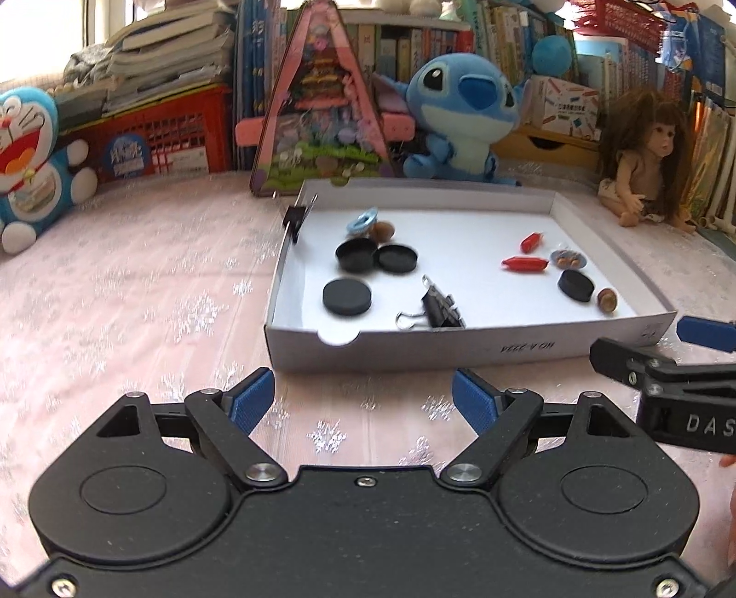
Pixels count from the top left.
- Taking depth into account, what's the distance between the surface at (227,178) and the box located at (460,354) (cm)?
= 41.5
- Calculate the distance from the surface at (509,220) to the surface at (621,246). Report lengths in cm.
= 15.9
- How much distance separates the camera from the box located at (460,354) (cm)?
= 18.5
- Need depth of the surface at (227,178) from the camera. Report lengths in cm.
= 44.8
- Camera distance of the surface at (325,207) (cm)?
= 35.6
